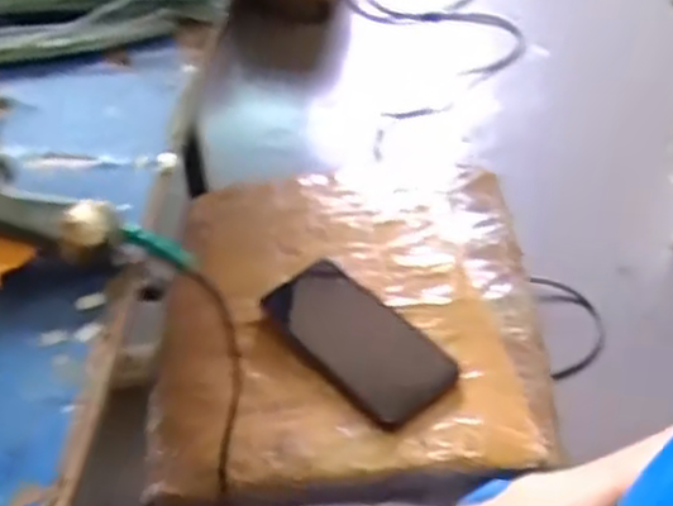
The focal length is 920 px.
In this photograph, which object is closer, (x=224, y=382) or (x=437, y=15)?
(x=224, y=382)

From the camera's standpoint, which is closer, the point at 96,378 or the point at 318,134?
the point at 96,378

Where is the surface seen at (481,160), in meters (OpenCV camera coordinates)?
(0.258, -0.163, 1.652)

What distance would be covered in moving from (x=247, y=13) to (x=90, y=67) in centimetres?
128.3

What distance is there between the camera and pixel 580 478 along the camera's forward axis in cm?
36.1

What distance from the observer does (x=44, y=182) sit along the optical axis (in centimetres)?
55.9

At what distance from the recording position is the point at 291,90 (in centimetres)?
181.0

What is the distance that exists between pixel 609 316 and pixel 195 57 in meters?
0.903

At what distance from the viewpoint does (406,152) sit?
1.695 m

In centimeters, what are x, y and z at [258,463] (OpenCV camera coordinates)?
(-5.7, 15.5, 66.6)

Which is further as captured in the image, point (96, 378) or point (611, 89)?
point (611, 89)

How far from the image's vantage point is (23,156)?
0.578m

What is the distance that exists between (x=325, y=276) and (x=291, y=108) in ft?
3.316

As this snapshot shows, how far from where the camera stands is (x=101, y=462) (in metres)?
1.204

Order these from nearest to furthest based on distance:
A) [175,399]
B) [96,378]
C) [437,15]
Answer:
[96,378] < [175,399] < [437,15]

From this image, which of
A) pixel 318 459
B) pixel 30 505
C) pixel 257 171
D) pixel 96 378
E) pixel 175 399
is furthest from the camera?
pixel 257 171

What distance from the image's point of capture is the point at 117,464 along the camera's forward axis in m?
1.204

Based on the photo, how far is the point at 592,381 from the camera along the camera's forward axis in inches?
51.46

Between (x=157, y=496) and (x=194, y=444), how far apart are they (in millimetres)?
48

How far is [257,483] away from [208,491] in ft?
0.119

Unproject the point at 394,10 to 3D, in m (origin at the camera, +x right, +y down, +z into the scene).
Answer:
(0.121, -0.502, 1.976)

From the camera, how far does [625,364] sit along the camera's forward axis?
1.327 meters

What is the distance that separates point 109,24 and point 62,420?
13.42 inches
